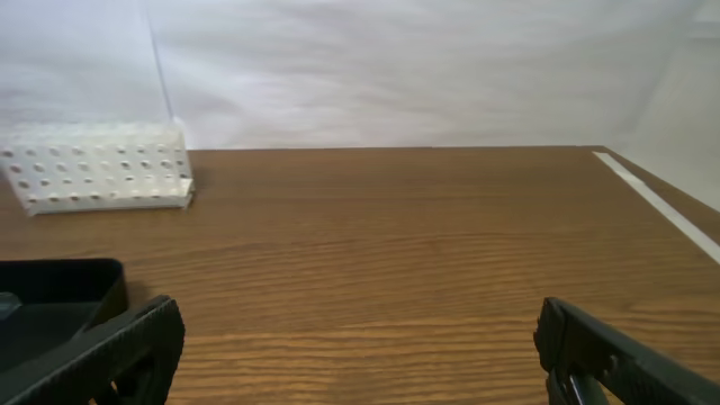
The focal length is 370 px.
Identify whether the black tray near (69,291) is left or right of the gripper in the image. left
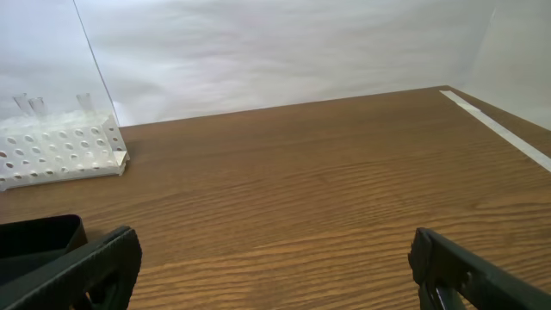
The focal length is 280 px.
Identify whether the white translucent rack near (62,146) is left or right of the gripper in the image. left
